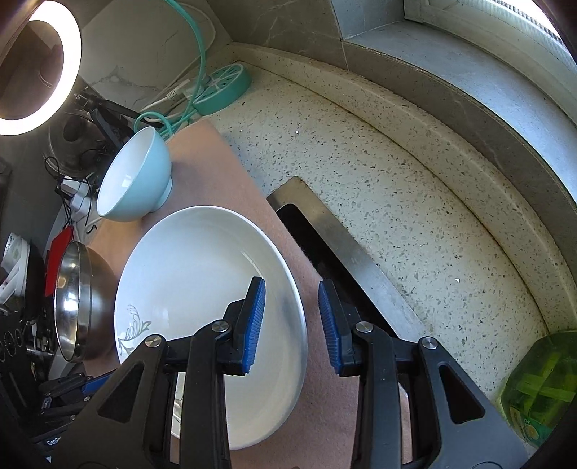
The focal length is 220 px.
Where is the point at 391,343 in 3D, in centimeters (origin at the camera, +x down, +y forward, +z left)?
(4.1, 6.5, -3.6)

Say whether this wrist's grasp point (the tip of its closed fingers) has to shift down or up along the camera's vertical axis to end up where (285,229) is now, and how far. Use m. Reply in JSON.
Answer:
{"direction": "up", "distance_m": 0.036}

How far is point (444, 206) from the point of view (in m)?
0.153

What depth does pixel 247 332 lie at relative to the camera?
75 millimetres

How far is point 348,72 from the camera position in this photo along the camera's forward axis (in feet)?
0.590

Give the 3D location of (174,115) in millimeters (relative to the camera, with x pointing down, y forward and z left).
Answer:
(-205, 329, 210)

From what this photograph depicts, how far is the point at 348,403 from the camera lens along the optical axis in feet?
0.328

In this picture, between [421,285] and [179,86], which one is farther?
[179,86]

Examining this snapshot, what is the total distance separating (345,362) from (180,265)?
15.4 cm

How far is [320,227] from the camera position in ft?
0.601

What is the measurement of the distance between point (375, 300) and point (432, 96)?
6.24 inches

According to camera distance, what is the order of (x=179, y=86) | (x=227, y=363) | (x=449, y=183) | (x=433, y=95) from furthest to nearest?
(x=179, y=86) > (x=449, y=183) > (x=433, y=95) > (x=227, y=363)

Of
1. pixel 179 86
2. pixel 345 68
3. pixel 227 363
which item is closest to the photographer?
pixel 227 363

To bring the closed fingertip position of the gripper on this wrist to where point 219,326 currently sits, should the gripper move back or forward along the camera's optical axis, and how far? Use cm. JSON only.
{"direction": "back", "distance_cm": 5.4}

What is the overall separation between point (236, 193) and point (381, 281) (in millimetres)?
136

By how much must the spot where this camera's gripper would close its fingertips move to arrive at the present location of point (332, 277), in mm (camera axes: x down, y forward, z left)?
(1, 36, -31)

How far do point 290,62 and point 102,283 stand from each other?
34.1cm

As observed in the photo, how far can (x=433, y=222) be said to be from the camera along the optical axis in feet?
0.501

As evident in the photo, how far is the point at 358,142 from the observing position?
0.664 feet

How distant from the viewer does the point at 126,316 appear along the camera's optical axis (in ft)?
0.495

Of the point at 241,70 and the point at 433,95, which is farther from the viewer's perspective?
the point at 241,70

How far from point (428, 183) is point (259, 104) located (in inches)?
9.58

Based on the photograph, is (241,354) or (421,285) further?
(421,285)

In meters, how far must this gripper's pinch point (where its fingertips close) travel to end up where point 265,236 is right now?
0.035

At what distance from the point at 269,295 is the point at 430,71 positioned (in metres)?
0.191

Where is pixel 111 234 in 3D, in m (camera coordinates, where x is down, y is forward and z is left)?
(0.009, 0.245, 0.255)

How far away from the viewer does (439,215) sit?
15.2 centimetres
